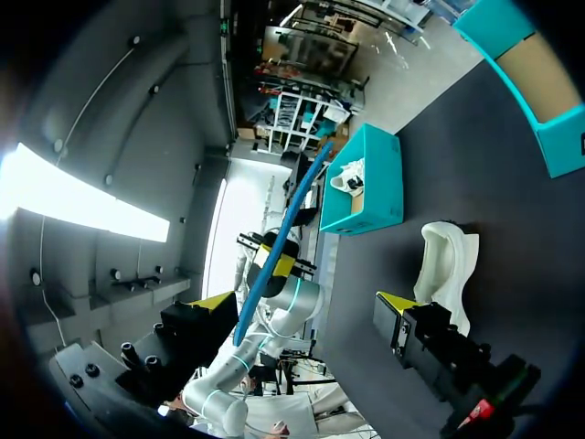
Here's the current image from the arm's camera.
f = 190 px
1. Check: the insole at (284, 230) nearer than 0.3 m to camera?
Yes.
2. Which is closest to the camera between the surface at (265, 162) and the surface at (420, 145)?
The surface at (420, 145).
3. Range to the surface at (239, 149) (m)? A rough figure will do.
4.8 m.
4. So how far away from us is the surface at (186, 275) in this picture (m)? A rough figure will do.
4.2 m.
